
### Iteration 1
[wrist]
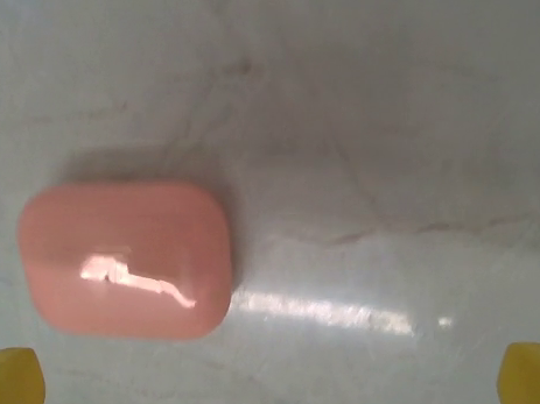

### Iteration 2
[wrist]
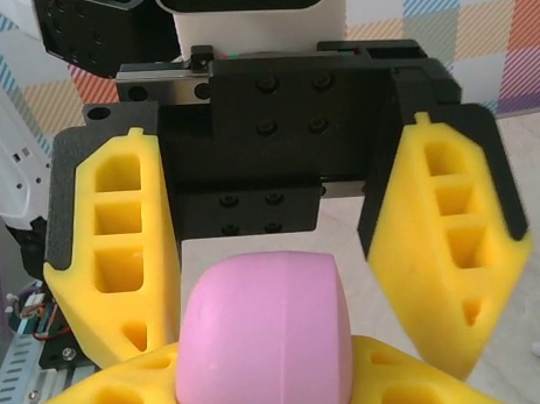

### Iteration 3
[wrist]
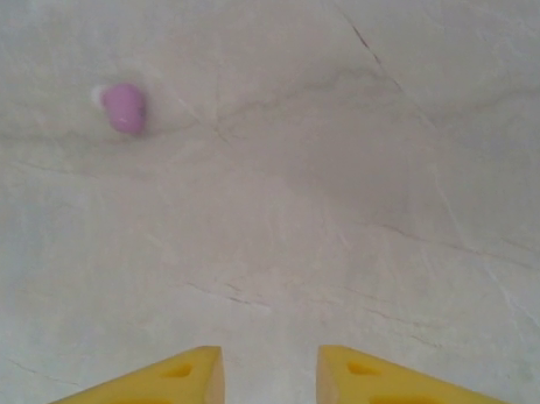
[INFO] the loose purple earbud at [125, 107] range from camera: 0.20 meters
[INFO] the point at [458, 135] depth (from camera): 0.17 meters
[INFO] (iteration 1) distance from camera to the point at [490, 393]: 0.13 meters
